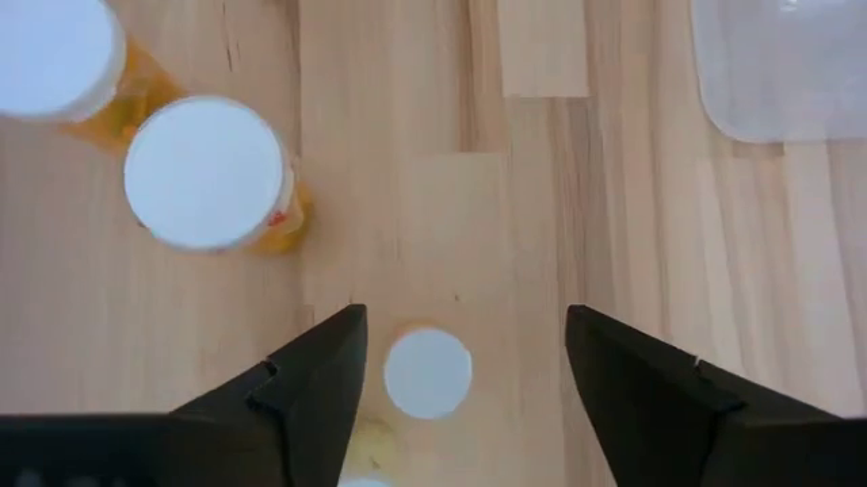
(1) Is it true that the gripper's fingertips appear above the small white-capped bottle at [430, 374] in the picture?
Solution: yes
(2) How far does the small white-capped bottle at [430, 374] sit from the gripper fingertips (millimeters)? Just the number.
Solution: 32
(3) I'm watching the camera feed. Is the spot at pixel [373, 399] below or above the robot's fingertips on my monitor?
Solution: below
